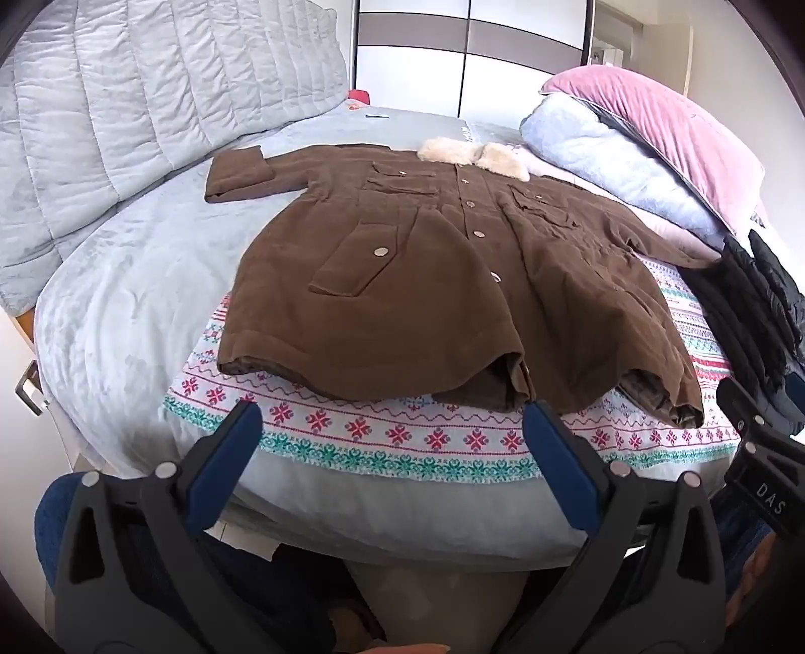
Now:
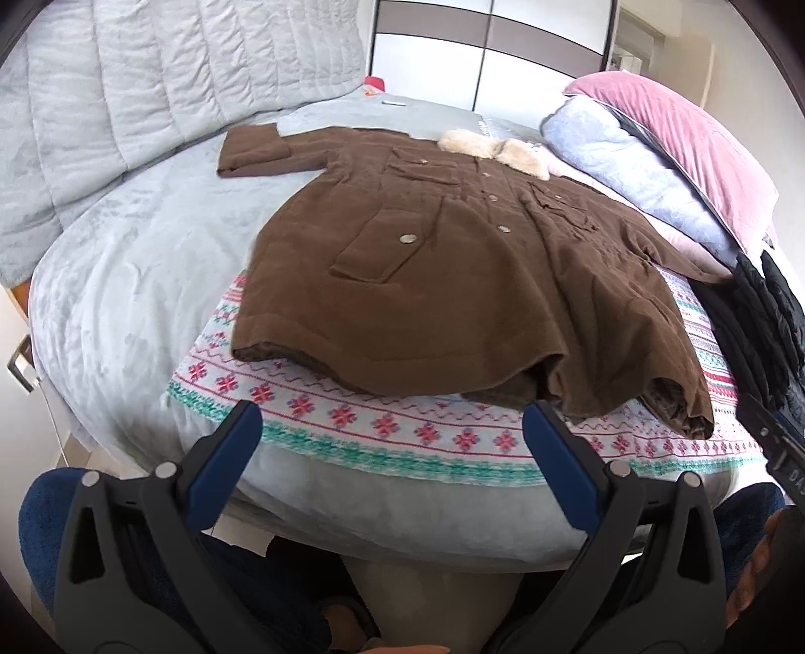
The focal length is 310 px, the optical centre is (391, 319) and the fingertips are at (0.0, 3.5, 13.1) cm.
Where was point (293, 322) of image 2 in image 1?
[271, 337]
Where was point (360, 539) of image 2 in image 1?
[346, 538]
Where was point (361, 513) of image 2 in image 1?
[340, 511]
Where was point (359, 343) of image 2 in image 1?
[332, 353]
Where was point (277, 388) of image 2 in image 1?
[261, 398]
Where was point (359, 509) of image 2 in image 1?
[339, 507]
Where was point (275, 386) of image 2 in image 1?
[258, 396]
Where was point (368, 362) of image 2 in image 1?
[339, 370]
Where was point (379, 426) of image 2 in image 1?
[352, 429]
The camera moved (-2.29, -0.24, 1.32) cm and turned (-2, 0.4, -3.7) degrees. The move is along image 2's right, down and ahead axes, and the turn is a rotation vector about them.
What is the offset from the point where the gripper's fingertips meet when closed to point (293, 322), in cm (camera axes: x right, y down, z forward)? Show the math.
Same point in image 1: (271, 337)
Lens distortion: too large to triangulate
Depth ≈ 19.8 cm
Right of the camera ≈ -6.5 cm
Down from the camera ≈ 0.2 cm
Offset = (right, down, depth) − fingertips = (-6.5, 0.2, 19.8) − (0.0, 3.5, 13.1) = (-6.5, -3.3, 6.7) cm
Between the fingers? no
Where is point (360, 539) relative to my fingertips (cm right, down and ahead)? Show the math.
Same point in image 1: (346, 538)
Lens distortion: too large to triangulate
Depth ≈ 14.1 cm
Right of the camera ≈ -1.7 cm
Down from the camera ≈ 12.4 cm
Offset = (right, down, depth) − fingertips = (-1.7, 12.4, 14.1) − (0.0, 3.5, 13.1) = (-1.7, 8.9, 1.0) cm
Between the fingers? no
